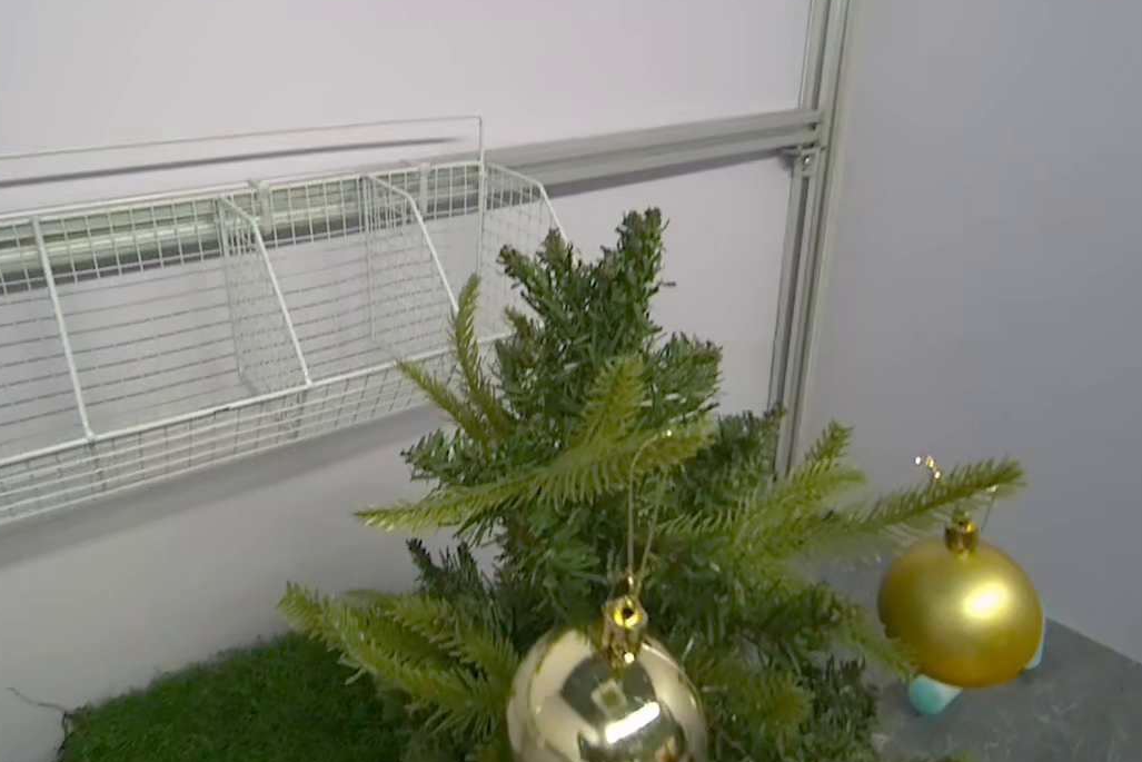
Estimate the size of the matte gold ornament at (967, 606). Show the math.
Actual span ≈ 5.2 cm
Opposite edges: (912, 656), (1016, 564)
Span in the image = √((1016 − 912)² + (656 − 564)²) = 139 px
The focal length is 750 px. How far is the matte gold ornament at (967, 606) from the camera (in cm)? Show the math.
Depth = focal length × actual span ÷ span in the image = 750 × 5.2 ÷ 139 = 28.1 cm
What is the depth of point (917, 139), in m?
0.75
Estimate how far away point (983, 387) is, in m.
0.74
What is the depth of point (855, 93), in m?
0.80
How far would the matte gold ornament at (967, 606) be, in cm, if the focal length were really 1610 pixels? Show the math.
Depth = focal length × actual span ÷ span in the image = 1610 × 5.2 ÷ 139 = 60.2 cm
